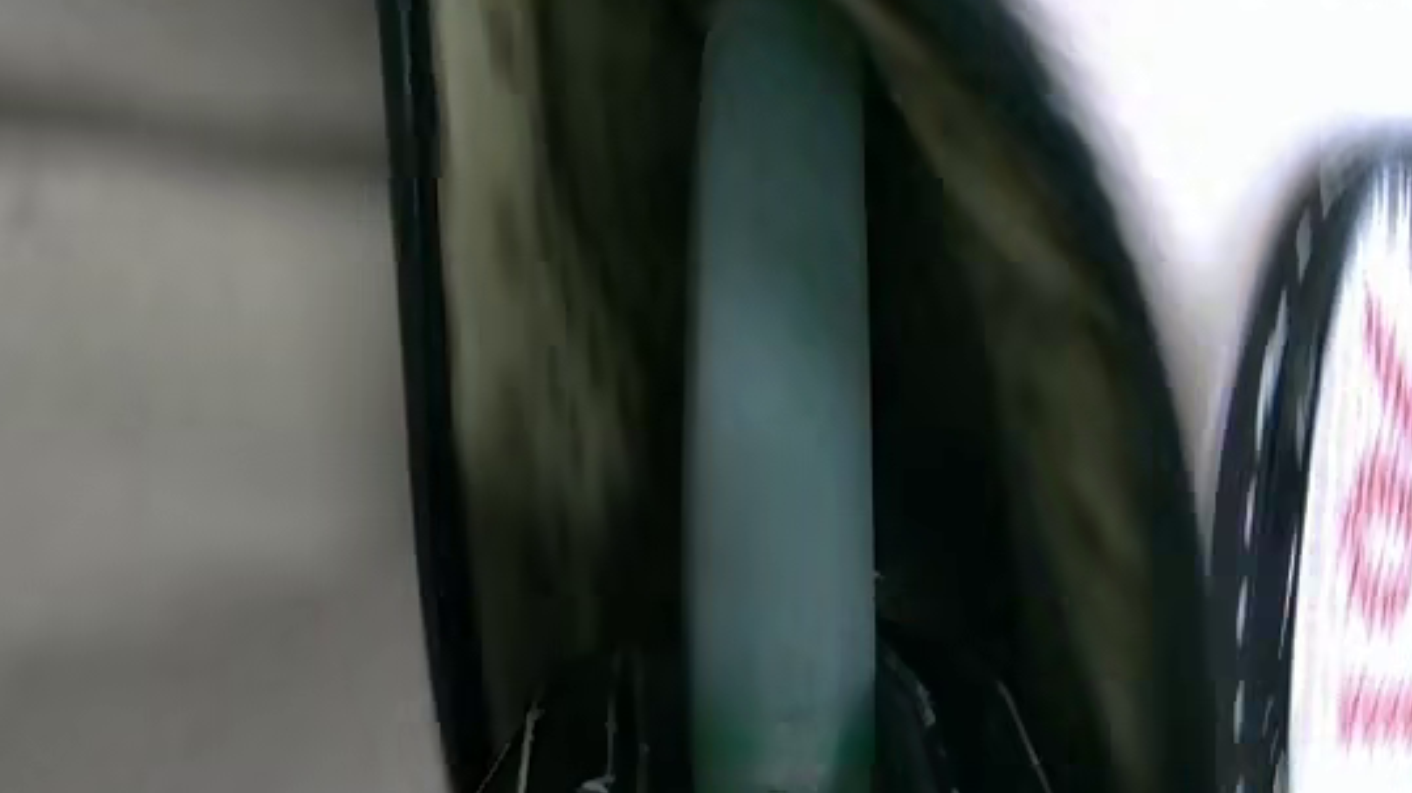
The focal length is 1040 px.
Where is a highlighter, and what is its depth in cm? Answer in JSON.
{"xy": [774, 582], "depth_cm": 8.0}
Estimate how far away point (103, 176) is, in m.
0.101
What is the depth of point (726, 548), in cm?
8.1
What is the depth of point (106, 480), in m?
0.103
